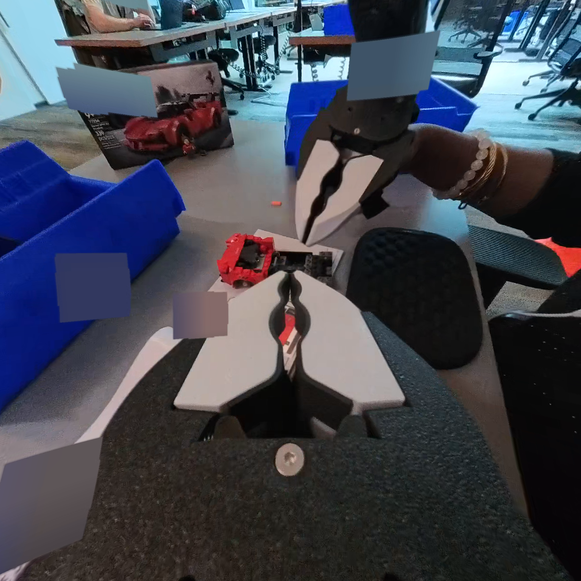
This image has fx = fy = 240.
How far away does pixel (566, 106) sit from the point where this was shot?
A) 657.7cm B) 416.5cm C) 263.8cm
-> C)
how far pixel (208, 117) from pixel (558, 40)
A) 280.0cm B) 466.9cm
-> B)
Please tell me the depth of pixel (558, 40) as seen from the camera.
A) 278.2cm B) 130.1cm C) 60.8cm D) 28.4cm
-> A)
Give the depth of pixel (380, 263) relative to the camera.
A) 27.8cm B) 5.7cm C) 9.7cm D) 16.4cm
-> A)
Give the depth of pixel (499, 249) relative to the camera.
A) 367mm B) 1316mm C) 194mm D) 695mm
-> A)
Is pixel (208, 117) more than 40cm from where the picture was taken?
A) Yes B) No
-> A)
